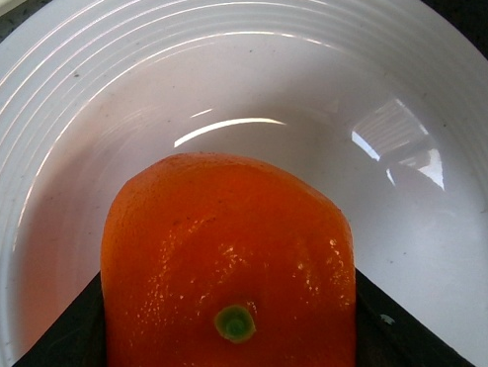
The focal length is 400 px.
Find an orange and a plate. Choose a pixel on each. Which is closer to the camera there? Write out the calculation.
Orange: at (211, 232), depth: about 7.6 cm
Plate: at (276, 54), depth: about 13.7 cm
Depths: 7.6 < 13.7
Answer: orange
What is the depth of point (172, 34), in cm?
12.6
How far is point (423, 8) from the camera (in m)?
0.135
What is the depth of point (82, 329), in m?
0.071
